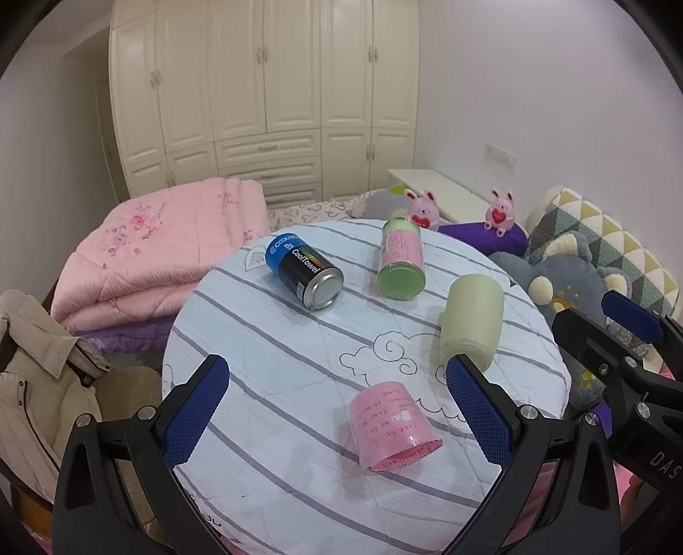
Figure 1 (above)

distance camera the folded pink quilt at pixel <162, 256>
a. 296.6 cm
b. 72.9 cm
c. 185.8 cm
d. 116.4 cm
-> b
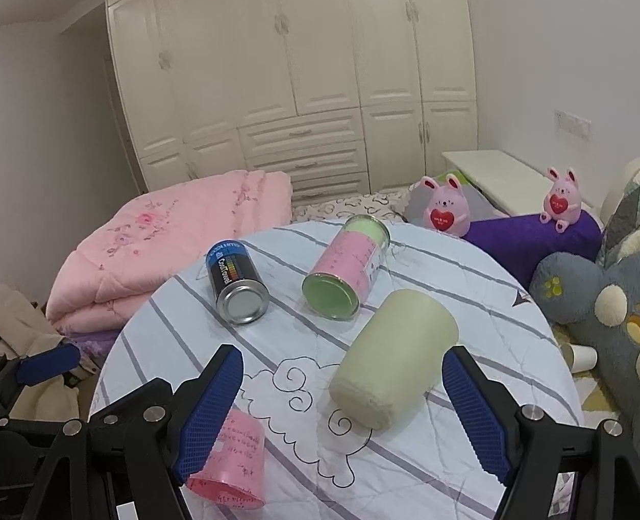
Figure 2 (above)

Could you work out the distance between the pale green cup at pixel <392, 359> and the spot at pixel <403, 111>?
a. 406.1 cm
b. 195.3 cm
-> b
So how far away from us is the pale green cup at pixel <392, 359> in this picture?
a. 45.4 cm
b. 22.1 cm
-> b
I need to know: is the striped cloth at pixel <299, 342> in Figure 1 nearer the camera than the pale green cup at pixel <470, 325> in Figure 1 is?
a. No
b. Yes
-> a
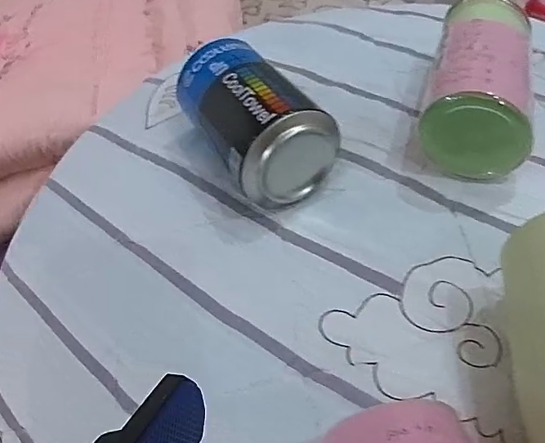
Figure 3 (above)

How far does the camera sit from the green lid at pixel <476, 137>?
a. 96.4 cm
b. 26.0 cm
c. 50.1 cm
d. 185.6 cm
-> b
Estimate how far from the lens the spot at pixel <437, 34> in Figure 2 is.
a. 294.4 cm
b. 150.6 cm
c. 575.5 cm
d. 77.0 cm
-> b
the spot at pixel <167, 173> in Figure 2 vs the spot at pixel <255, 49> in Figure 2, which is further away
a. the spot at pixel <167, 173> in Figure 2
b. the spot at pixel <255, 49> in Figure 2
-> a
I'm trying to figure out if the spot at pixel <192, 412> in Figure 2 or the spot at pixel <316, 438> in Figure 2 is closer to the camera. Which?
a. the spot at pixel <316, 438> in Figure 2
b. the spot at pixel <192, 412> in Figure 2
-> b
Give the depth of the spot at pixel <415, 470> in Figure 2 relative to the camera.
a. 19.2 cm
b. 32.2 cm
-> a
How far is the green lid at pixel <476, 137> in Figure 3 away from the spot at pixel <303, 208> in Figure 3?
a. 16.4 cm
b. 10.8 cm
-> b
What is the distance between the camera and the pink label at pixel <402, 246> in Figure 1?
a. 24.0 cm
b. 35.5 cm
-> b
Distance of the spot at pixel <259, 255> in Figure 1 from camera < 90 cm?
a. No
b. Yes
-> b
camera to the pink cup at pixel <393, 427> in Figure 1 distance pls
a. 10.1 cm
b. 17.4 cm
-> b
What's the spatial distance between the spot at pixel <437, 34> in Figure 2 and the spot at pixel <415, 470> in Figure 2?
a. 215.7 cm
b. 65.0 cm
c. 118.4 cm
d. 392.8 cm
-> a
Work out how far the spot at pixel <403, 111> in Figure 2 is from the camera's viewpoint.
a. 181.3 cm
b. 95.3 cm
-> a
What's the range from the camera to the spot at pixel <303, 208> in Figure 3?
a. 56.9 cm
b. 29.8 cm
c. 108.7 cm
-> b
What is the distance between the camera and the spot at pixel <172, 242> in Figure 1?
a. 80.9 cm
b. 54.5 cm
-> a
